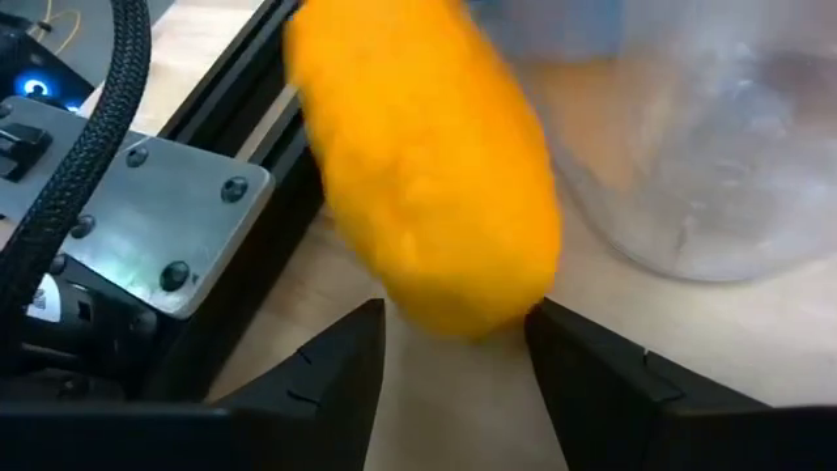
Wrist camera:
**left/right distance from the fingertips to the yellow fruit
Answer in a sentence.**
With respect to the gripper tips, the lateral displacement of the yellow fruit is 9mm to the left.

